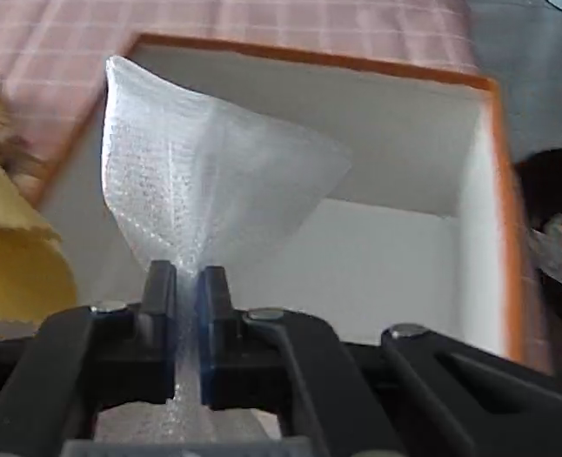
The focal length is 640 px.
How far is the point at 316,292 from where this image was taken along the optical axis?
395 millimetres

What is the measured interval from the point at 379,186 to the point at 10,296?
11.48 inches

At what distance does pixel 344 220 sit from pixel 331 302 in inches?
2.55

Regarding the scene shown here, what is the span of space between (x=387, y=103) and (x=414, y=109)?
0.016 meters

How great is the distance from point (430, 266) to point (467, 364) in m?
0.324

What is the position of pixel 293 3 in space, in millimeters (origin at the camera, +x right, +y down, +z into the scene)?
(15, -219, 614)

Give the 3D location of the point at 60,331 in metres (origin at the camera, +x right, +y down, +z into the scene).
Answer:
(-0.032, 0.016, 0.091)

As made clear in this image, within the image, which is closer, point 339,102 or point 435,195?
point 339,102

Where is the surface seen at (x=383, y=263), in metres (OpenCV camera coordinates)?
(0.065, 0.023, 0.410)

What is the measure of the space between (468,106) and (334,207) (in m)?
0.117

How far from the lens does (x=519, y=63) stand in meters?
1.294

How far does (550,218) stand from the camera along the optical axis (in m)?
0.798

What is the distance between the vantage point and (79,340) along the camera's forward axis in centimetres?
8.8

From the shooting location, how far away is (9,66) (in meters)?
0.536

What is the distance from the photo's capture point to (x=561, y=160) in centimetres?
75.5

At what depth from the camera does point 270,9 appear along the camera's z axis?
0.608 meters

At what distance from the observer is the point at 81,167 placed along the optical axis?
0.321 m

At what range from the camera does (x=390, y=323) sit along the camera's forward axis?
0.381 meters

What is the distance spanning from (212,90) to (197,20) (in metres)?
0.236
